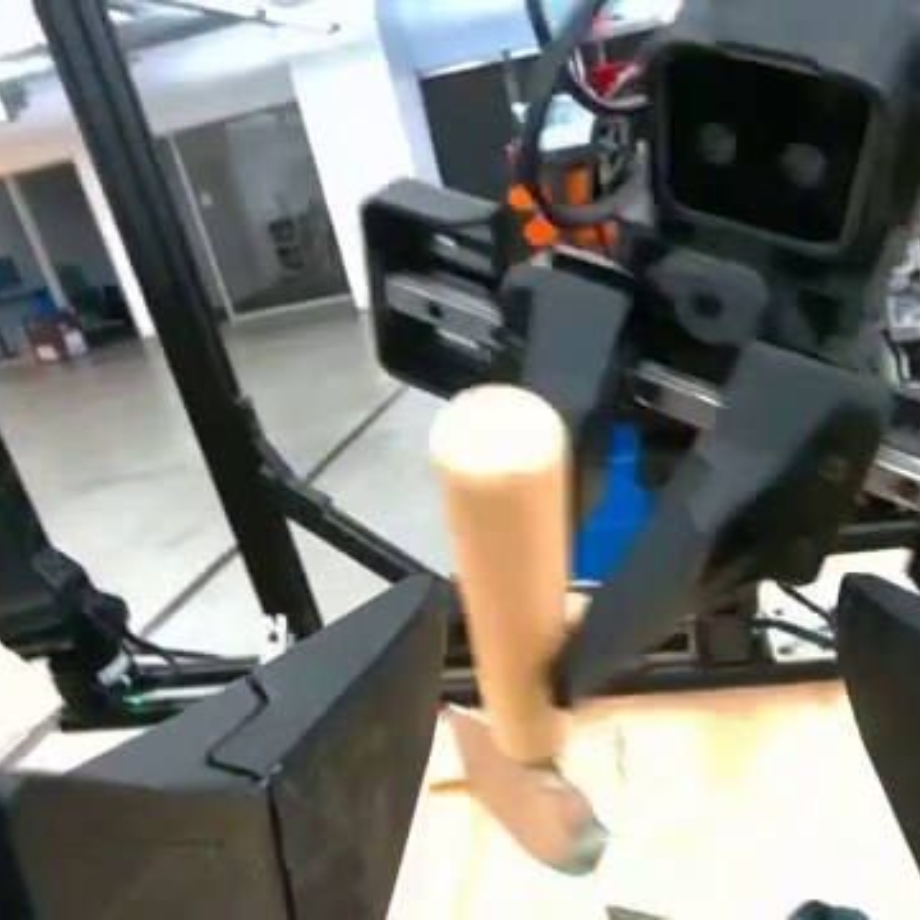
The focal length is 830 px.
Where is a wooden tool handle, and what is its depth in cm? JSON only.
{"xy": [497, 445], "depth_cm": 10.0}
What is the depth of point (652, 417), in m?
0.206
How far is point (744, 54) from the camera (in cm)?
15.2
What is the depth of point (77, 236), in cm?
511.2
